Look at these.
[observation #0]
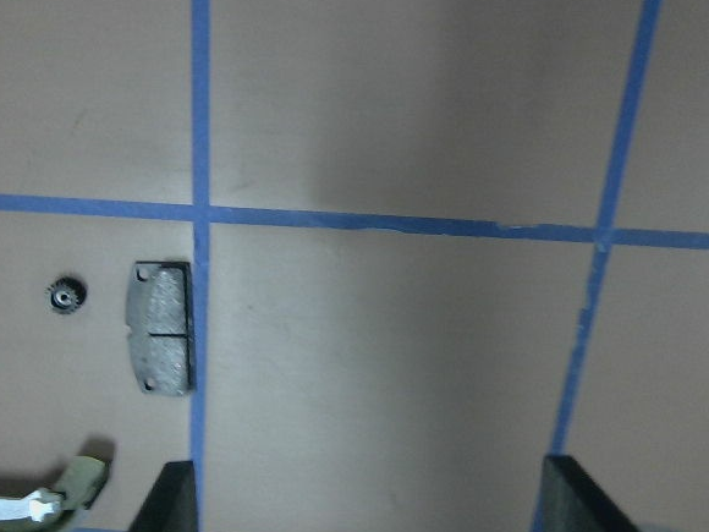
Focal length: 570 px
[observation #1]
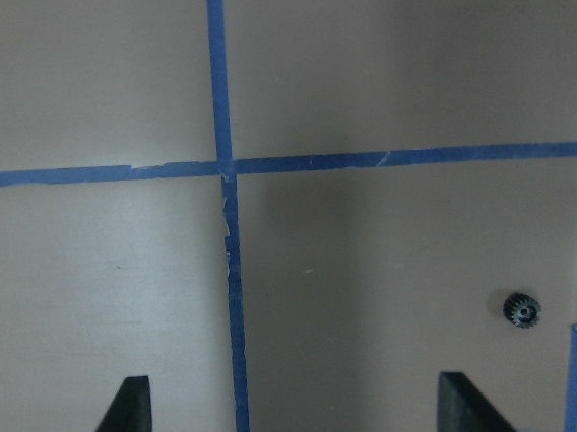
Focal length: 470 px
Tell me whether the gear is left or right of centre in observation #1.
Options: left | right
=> right
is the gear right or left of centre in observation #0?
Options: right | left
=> left
